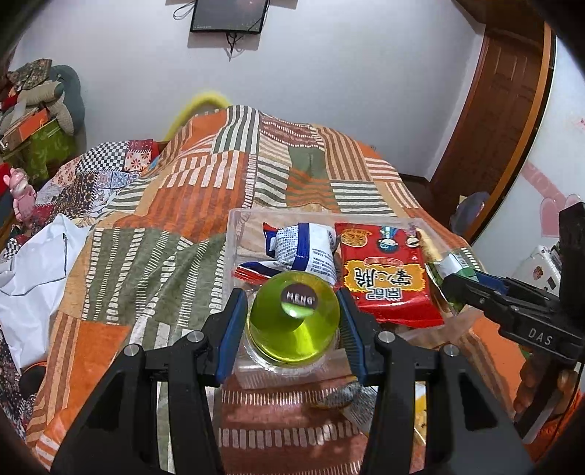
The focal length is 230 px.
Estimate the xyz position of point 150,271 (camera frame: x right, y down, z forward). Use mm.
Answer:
(-146, 35, 197)

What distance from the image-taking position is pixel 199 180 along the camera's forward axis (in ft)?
1.25

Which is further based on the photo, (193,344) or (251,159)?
(251,159)

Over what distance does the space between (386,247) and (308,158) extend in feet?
1.36

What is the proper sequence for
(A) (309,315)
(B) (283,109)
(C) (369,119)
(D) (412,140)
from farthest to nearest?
1. (D) (412,140)
2. (C) (369,119)
3. (B) (283,109)
4. (A) (309,315)

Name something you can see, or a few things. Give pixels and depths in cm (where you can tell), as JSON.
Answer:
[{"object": "clear bin", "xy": [233, 234]}, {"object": "blue-white pack", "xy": [306, 249], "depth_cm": 17.8}, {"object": "red pack", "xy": [387, 277], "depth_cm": 15.7}, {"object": "green jelly cup", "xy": [293, 322], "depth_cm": 9.0}]

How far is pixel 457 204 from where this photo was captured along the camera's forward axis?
5.472ft

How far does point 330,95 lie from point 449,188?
1411mm

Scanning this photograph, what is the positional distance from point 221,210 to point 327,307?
0.30m

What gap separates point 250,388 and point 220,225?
198 millimetres

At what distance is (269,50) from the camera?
3.161 ft

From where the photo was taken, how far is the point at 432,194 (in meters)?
1.96

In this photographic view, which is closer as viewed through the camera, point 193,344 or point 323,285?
point 193,344

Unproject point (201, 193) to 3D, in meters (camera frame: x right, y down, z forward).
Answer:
(-0.156, -0.075, 0.362)

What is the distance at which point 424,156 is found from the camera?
6.033ft

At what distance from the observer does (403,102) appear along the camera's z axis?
1.39 metres

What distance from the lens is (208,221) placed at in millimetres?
285

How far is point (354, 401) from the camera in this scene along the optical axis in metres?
0.12
